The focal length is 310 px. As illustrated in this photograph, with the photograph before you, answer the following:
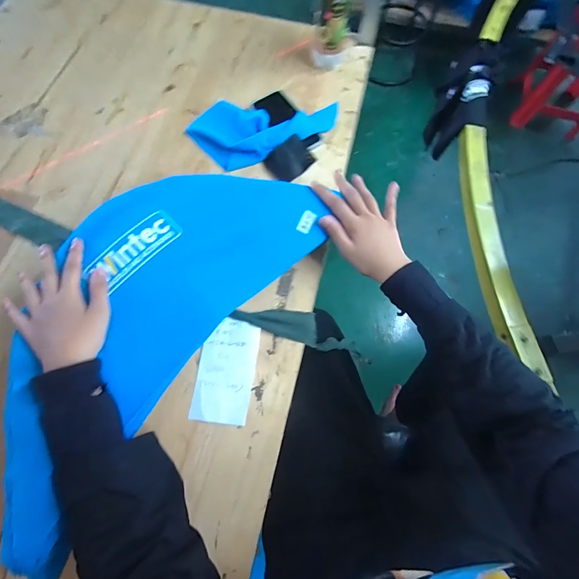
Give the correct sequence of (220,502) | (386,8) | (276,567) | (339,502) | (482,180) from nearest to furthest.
(220,502) → (276,567) → (339,502) → (482,180) → (386,8)

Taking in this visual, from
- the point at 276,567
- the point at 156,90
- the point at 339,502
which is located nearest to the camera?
the point at 276,567

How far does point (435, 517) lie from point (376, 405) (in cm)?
75.9

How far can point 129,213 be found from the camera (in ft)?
1.367

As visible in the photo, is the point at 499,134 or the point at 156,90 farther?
the point at 499,134

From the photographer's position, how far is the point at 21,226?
1.659ft

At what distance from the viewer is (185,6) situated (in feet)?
2.214

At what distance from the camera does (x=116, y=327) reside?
38.1 cm

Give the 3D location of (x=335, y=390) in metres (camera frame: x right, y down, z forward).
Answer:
(0.081, 0.181, 0.561)

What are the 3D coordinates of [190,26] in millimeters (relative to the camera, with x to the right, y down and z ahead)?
(-205, -546, 651)

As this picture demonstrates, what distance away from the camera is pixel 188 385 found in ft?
1.414

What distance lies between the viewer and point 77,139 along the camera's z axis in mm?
569

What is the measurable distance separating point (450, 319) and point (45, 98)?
0.796 m

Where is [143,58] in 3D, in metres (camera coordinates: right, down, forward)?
(-0.286, -0.450, 0.613)

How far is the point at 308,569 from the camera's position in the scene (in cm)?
44.6

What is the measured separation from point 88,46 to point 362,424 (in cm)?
88.9

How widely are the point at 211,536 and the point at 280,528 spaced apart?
137mm

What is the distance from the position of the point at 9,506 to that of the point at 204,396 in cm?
21.4

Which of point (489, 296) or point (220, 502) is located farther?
point (489, 296)

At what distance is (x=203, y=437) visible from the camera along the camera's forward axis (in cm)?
41.2

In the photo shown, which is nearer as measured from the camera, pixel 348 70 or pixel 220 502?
pixel 220 502

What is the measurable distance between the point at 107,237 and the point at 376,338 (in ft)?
3.350

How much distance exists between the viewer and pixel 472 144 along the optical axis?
2.349 ft
